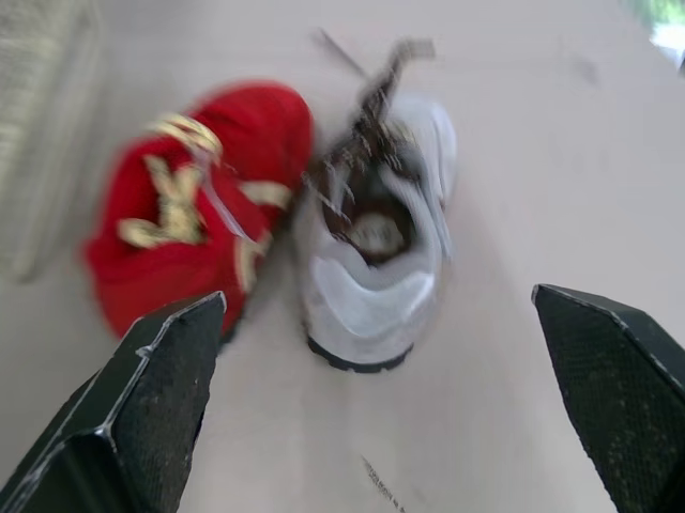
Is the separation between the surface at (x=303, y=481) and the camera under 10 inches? yes
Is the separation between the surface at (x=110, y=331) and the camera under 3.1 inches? no
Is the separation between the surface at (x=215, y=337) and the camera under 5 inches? yes
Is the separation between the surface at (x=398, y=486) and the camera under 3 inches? no
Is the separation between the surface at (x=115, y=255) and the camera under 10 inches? yes
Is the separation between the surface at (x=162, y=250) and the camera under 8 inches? yes
